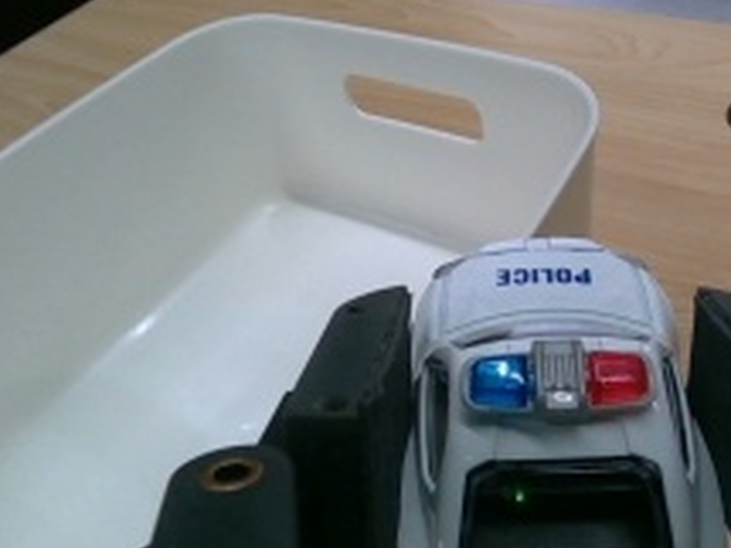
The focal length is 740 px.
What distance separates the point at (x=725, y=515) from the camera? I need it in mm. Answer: 80 mm
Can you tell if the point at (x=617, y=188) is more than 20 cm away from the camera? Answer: yes
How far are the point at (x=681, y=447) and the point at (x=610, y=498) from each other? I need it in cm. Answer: 1.1 cm
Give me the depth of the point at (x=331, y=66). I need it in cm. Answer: 32.5 cm
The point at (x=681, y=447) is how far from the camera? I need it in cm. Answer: 7.5 cm
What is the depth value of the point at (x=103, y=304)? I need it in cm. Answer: 33.8 cm
